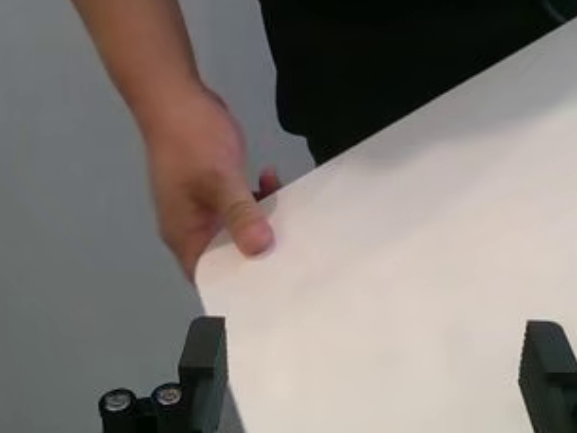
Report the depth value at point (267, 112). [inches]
It's 54.6 inches away.
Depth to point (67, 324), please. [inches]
Maybe 57.7 inches.
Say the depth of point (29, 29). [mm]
Roughly 1208 millimeters from the viewpoint.
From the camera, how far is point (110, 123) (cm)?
131.4 centimeters or so.
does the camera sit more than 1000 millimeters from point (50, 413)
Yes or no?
yes
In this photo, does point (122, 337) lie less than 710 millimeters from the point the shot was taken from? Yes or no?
no
